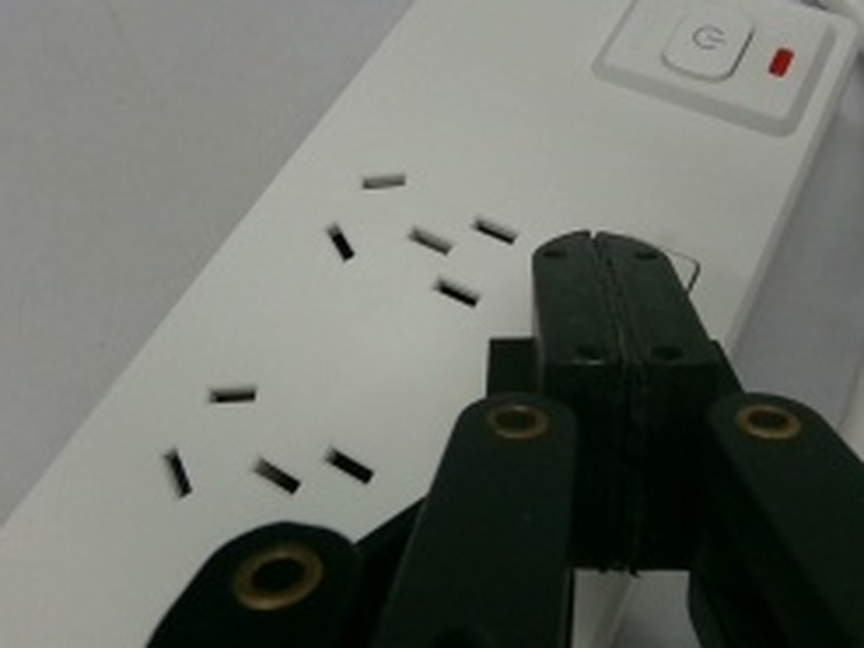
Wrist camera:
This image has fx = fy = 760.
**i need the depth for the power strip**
roughly 14.2 centimetres

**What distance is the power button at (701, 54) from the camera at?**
roughly 14.0 centimetres

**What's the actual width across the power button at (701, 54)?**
roughly 1.3 centimetres

